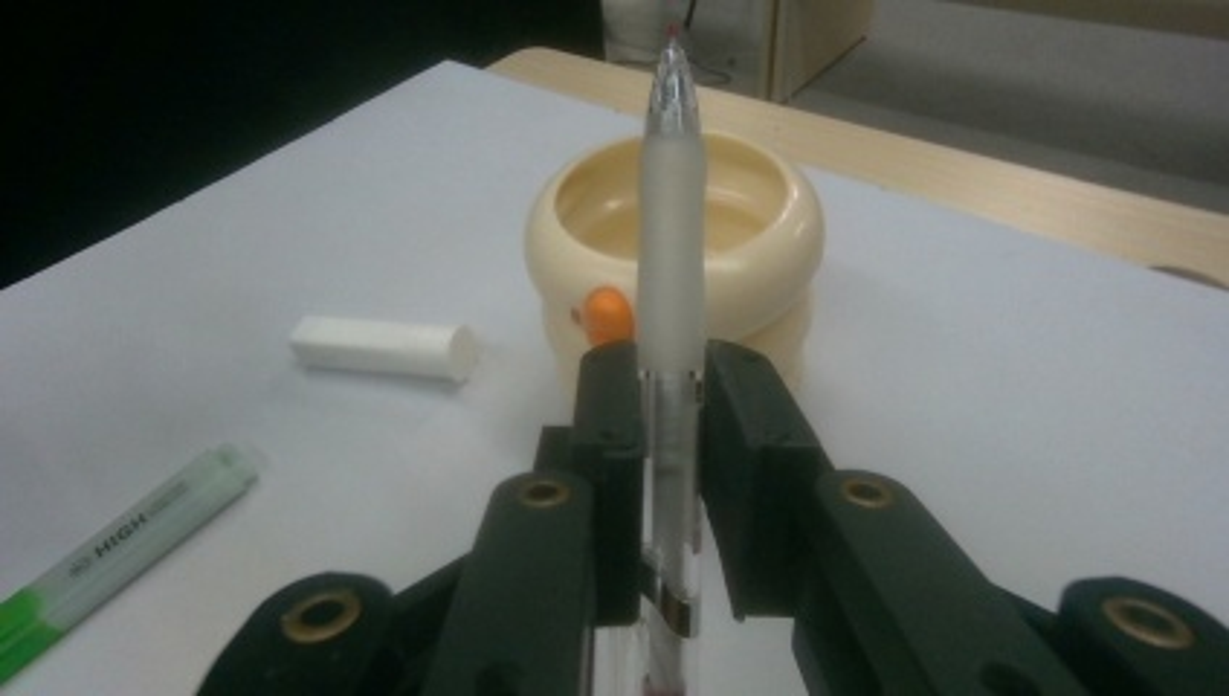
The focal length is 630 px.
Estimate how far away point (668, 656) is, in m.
0.083
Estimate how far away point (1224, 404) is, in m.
0.247
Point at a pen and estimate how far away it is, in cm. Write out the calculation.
Pixel: (56, 601)
Edge pixels: (99, 533), (133, 577)
Apparent size = √((133 − 99)² + (577 − 533)²) = 56 px
Real size ≈ 2.2 cm
Distance from the camera = focal length × real size / apparent size = 630 × 2.2 / 56 = 24.8 cm
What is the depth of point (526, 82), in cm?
55.8
